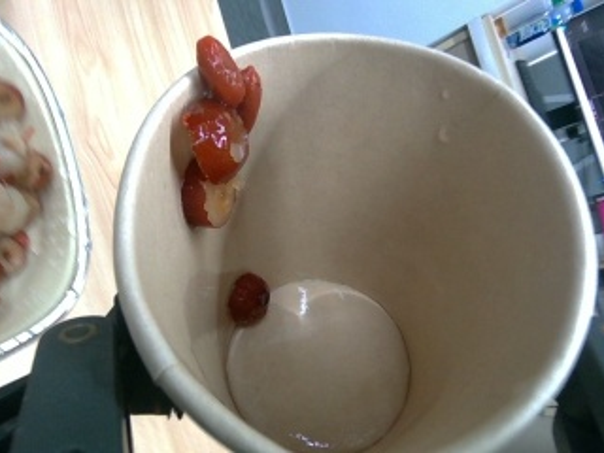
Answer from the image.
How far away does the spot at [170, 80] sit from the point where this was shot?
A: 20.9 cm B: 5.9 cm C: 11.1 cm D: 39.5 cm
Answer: D
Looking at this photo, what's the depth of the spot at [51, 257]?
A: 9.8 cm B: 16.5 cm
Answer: B
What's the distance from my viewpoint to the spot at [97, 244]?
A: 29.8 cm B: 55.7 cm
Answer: A
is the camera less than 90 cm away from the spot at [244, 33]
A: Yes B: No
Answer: B
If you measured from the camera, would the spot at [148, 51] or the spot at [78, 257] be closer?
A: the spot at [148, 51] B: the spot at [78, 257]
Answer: B
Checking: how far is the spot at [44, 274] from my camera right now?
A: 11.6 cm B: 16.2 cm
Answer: B
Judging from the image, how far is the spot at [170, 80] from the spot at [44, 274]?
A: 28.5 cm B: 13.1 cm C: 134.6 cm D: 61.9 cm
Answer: A
